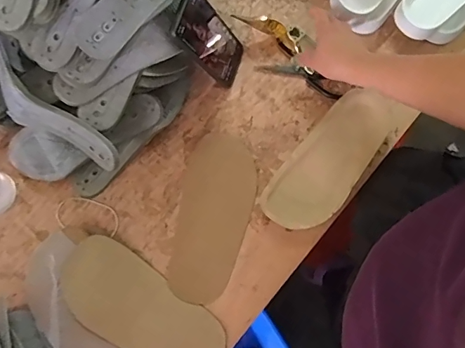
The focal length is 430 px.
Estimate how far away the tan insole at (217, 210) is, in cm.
64.6
